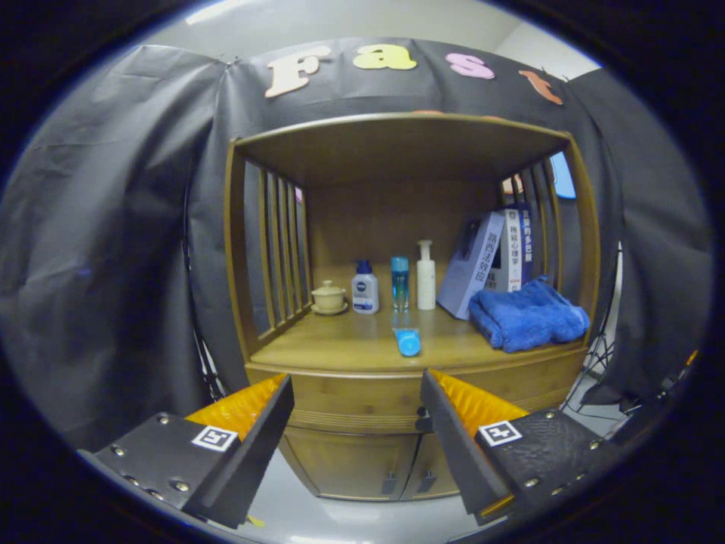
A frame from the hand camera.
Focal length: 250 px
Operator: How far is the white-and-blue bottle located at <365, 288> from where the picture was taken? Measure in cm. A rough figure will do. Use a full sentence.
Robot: Relative to the camera, the white-and-blue bottle located at <365, 288> sits at a depth of 56 cm.
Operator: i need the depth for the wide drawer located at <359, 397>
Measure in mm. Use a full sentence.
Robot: The range from the camera to the wide drawer located at <359, 397> is 296 mm.
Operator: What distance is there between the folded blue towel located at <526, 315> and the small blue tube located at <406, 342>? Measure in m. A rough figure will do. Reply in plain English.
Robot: Straight-line distance, the folded blue towel located at <526, 315> to the small blue tube located at <406, 342>: 0.18 m.
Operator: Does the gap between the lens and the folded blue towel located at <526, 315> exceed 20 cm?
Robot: Yes
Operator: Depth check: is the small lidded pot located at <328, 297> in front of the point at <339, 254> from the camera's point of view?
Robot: Yes
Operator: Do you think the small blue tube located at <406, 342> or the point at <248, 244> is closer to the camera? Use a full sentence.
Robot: Between the small blue tube located at <406, 342> and the point at <248, 244>, the lens is nearest to the small blue tube located at <406, 342>.
